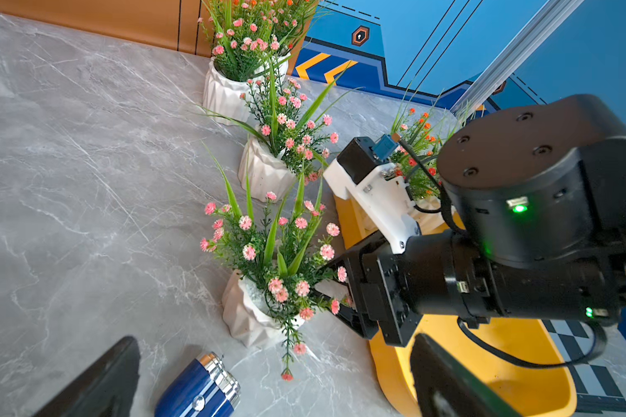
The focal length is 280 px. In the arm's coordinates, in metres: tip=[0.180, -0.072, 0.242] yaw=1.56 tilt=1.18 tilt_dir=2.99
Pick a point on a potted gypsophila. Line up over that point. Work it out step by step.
Potted gypsophila: pixel (273, 255)
Where the gripper would land: (199, 403)
Error right in the picture ~ 0.042 m
Error up in the picture ~ 0.104 m
Picture right, in the arm's axes = (cos(yaw), sin(yaw)) = (cos(1.56), sin(1.56)) = (0.011, 1.000)
Picture up, in the arm's axes = (-sin(yaw), cos(yaw)) = (-1.000, 0.011)
Move = error right * picture right + error up * picture up = 0.042 * (0.011, 1.000) + 0.104 * (-1.000, 0.011) = (-0.104, 0.043) m
Target = tip + move = (0.180, -0.072) + (-0.104, 0.043) = (0.076, -0.029) m
Length of the move = sqrt((-0.104)**2 + 0.043**2) = 0.113 m
Lined up to begin with (within 0.02 m)? 0.113 >= 0.02, so no
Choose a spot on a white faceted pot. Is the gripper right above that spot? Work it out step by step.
White faceted pot: pixel (273, 178)
Where the gripper would land: (199, 403)
Error right in the picture ~ 0.055 m
Error up in the picture ~ 0.241 m
Picture right, in the arm's axes = (cos(yaw), sin(yaw)) = (cos(1.56), sin(1.56)) = (0.011, 1.000)
Picture up, in the arm's axes = (-sin(yaw), cos(yaw)) = (-1.000, 0.011)
Move = error right * picture right + error up * picture up = 0.055 * (0.011, 1.000) + 0.241 * (-1.000, 0.011) = (-0.240, 0.058) m
Target = tip + move = (0.180, -0.072) + (-0.240, 0.058) = (-0.060, -0.014) m
Length of the move = sqrt((-0.240)**2 + 0.058**2) = 0.247 m
Lined up (within 0.02 m)? 0.247 >= 0.02, so no
